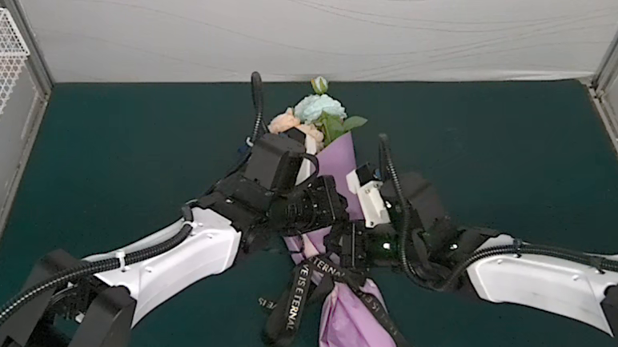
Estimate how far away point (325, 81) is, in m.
1.16
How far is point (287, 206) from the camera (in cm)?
75.4
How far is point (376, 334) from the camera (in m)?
0.86
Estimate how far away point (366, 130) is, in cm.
112.0
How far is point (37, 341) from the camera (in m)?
0.48
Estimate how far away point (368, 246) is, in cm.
80.2
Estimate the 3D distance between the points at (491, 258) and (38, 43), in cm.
97.6
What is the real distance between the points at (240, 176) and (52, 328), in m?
0.28
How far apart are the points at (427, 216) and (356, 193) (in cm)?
15.2
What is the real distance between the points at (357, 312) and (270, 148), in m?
0.33
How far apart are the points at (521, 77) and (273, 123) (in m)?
0.58
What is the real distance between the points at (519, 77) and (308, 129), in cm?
52.3
